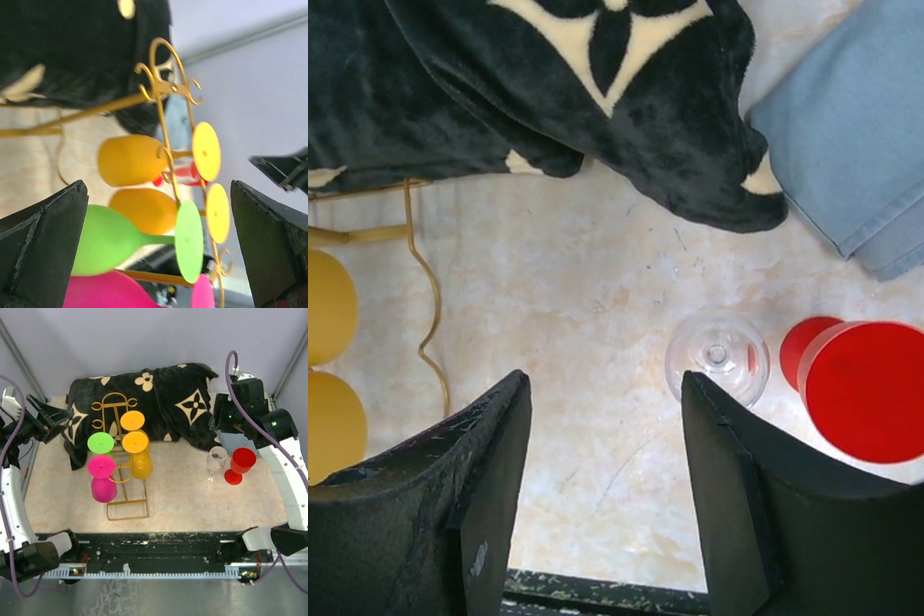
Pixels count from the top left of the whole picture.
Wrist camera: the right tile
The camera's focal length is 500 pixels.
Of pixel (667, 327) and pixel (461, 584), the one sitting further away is pixel (667, 327).
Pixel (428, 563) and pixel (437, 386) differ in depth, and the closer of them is pixel (428, 563).
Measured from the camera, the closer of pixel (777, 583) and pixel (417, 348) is pixel (777, 583).
